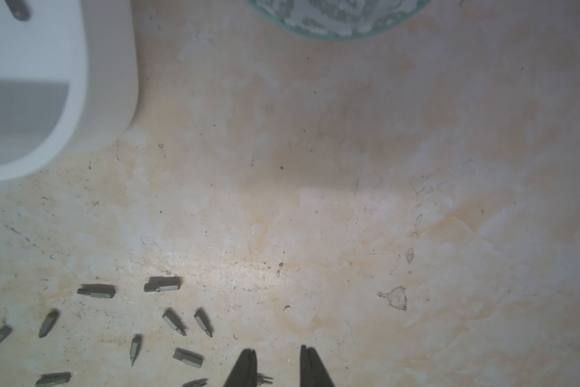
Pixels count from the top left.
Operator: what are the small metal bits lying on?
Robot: they're lying on a mottled beige surface.
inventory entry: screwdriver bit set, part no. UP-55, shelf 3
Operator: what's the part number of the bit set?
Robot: it's UP-55
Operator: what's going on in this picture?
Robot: a gripper is over a mottled beige surface with small metal bits scattered on it, plus a white container and part of a round patterned item with a teal rim.
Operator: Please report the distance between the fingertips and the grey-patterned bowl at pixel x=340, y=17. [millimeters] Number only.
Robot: 156
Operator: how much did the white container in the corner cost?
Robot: can't tell from the photo
